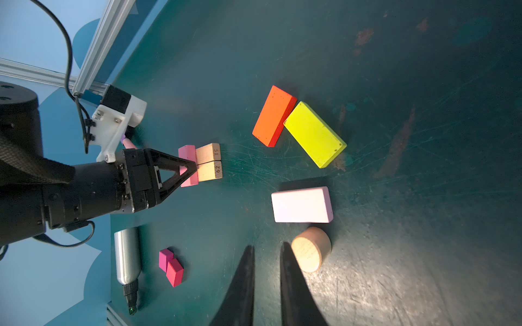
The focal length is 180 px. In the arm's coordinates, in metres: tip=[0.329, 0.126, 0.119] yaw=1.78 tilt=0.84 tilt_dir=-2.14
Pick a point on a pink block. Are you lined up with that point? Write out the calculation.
Pink block: at (301, 205)
Going straight down, the gripper lands at: (324, 215)
Offset right in the picture ≈ -0.022 m
Offset up in the picture ≈ 0.006 m
Picture right, in the arm's axes = (cos(yaw), sin(yaw)) = (cos(1.78), sin(1.78)) = (-0.208, 0.978)
Picture up, in the arm's axes = (-sin(yaw), cos(yaw)) = (-0.978, -0.208)
Move = offset right × picture right + offset up × picture up = -0.022 × (-0.208, 0.978) + 0.006 × (-0.978, -0.208) = (-0.001, -0.023) m
Target = tip + move = (0.329, 0.126) + (-0.001, -0.023) = (0.328, 0.103) m
Length of the move = √((-0.001)² + (-0.023)²) = 0.023 m
Lined up (within 0.02 m)? 0.023 ≥ 0.02, so no
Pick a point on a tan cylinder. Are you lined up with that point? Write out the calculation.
Tan cylinder: at (310, 243)
Going straight down, the gripper lands at: (324, 215)
Offset right in the picture ≈ -0.008 m
Offset up in the picture ≈ -0.021 m
Picture right, in the arm's axes = (cos(yaw), sin(yaw)) = (cos(1.78), sin(1.78)) = (-0.208, 0.978)
Picture up, in the arm's axes = (-sin(yaw), cos(yaw)) = (-0.978, -0.208)
Move = offset right × picture right + offset up × picture up = -0.008 × (-0.208, 0.978) + (-0.021) × (-0.978, -0.208) = (0.022, -0.003) m
Target = tip + move = (0.329, 0.126) + (0.022, -0.003) = (0.351, 0.123) m
Length of the move = √(0.022² + (-0.003)²) = 0.022 m
Lined up (within 0.02 m)? 0.022 ≥ 0.02, so no
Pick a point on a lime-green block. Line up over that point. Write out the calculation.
Lime-green block: at (316, 137)
Going straight down, the gripper lands at: (324, 215)
Offset right in the picture ≈ -0.005 m
Offset up in the picture ≈ 0.068 m
Picture right, in the arm's axes = (cos(yaw), sin(yaw)) = (cos(1.78), sin(1.78)) = (-0.208, 0.978)
Picture up, in the arm's axes = (-sin(yaw), cos(yaw)) = (-0.978, -0.208)
Move = offset right × picture right + offset up × picture up = -0.005 × (-0.208, 0.978) + 0.068 × (-0.978, -0.208) = (-0.065, -0.019) m
Target = tip + move = (0.329, 0.126) + (-0.065, -0.019) = (0.264, 0.107) m
Length of the move = √((-0.065)² + (-0.019)²) = 0.068 m
Lined up before moving (within 0.02 m)? 0.068 ≥ 0.02, so no
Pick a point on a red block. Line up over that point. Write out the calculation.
Red block: at (174, 269)
Going straight down, the gripper lands at: (324, 215)
Offset right in the picture ≈ -0.277 m
Offset up in the picture ≈ -0.131 m
Picture right, in the arm's axes = (cos(yaw), sin(yaw)) = (cos(1.78), sin(1.78)) = (-0.208, 0.978)
Picture up, in the arm's axes = (-sin(yaw), cos(yaw)) = (-0.978, -0.208)
Move = offset right × picture right + offset up × picture up = -0.277 × (-0.208, 0.978) + (-0.131) × (-0.978, -0.208) = (0.186, -0.244) m
Target = tip + move = (0.329, 0.126) + (0.186, -0.244) = (0.515, -0.118) m
Length of the move = √(0.186² + (-0.244)²) = 0.307 m
Lined up before moving (within 0.02 m)? 0.307 ≥ 0.02, so no
